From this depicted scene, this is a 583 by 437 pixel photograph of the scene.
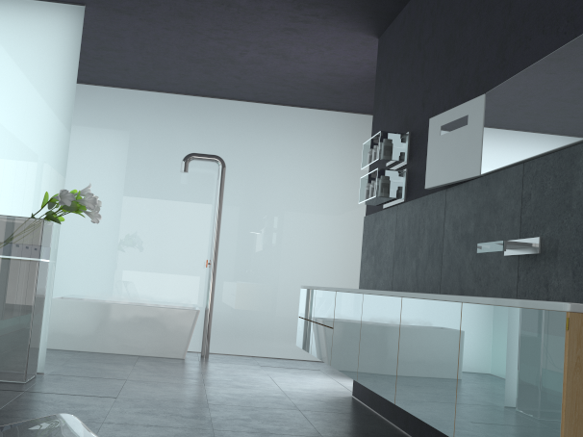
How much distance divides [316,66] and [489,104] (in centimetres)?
536

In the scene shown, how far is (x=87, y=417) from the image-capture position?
20.5ft

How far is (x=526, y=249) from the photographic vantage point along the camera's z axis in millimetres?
4604

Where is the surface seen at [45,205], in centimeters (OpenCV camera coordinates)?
(-224, -12, 774)

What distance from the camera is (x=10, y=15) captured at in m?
8.67

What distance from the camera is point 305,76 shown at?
11.0 meters

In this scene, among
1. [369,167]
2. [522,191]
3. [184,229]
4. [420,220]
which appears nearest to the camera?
[522,191]

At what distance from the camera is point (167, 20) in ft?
29.9

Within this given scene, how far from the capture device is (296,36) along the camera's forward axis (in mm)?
9288

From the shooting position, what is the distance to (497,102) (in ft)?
17.1

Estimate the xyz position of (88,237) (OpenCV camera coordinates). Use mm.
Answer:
(-2944, 271, 12379)

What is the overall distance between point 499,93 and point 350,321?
5.61 feet

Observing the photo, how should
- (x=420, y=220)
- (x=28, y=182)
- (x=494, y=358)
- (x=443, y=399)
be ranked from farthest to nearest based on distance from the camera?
(x=28, y=182)
(x=420, y=220)
(x=443, y=399)
(x=494, y=358)

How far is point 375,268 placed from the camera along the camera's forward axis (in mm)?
8213

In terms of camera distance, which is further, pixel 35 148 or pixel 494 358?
pixel 35 148

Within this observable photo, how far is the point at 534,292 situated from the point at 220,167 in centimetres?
786

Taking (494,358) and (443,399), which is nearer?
(494,358)

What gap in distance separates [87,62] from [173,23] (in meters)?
2.48

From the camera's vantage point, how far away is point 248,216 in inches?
500

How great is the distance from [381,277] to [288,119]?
5.41 m

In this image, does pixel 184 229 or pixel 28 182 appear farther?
pixel 184 229

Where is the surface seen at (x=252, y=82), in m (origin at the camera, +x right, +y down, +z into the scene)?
(-0.53, -1.86, 11.60)

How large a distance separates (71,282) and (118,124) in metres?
2.40
